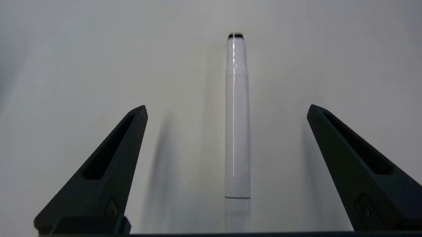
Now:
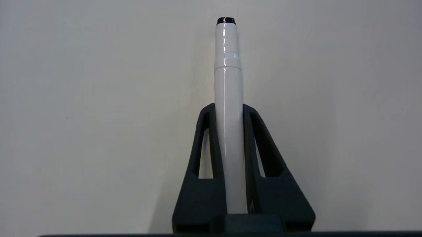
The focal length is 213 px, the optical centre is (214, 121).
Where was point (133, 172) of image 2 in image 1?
[152, 168]
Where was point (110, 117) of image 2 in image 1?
hidden
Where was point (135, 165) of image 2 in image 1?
[153, 162]
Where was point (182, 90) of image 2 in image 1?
[188, 100]
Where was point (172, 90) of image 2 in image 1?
[180, 100]
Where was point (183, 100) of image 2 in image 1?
[189, 108]
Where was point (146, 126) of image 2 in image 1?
[161, 131]
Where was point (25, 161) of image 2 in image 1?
[65, 163]
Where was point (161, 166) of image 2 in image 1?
[174, 162]
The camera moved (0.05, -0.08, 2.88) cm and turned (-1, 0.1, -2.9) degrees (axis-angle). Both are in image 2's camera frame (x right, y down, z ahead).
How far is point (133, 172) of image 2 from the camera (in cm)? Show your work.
In image 1: (152, 168)
Lens distortion: small
Corrected for the turn = (152, 168) rotated by (1, -0.1, 2.9) degrees = (150, 161)
Disparity in x = 150 - 133 = 17 px
Pixels from centre = 150 - 214 = -64 px
Depth = (focal length · move right - pixels from centre · move ahead) / disparity = (213 · 0.05 - (-64) · 2.88) / 17 = (10.65 - (-184.32)) / 17 = 194.97 / 17 = 11.5 cm
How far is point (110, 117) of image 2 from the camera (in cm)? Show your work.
In image 1: hidden, so can't triangulate
Depth ≈ 12.2 cm
